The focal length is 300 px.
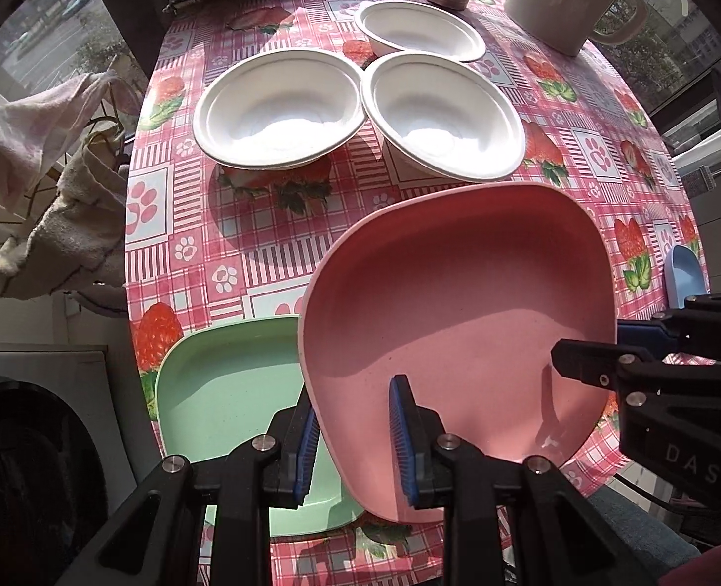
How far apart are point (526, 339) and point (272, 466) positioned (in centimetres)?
12.8

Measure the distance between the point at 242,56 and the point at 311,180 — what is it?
191 millimetres

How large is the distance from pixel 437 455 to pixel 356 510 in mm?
145

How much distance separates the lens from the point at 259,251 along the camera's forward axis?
0.203m

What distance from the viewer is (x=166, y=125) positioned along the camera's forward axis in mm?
212

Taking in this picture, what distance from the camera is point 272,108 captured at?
0.223 metres

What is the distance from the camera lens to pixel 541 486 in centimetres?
5.7

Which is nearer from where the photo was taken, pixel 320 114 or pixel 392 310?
pixel 392 310

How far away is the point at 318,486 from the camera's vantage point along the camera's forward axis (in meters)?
0.183

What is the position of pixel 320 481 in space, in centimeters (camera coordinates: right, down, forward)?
(-2.8, 13.3, 18.4)

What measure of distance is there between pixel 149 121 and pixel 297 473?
32.5cm

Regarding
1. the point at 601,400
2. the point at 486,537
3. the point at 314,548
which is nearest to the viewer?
the point at 486,537

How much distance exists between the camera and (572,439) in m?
0.127

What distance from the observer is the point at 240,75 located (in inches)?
7.47

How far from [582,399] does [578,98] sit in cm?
37.4

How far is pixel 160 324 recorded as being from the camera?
18.8 cm

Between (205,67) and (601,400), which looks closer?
(601,400)

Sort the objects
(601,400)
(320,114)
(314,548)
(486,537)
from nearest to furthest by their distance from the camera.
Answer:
1. (486,537)
2. (601,400)
3. (314,548)
4. (320,114)

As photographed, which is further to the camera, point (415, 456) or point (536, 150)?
point (536, 150)

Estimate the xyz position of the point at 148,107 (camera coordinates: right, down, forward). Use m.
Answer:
(-0.218, -0.196, 0.213)

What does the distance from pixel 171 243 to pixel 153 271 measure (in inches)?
0.99

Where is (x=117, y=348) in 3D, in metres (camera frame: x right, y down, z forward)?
(-0.683, 0.147, 0.644)

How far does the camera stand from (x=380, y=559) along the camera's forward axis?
0.166m
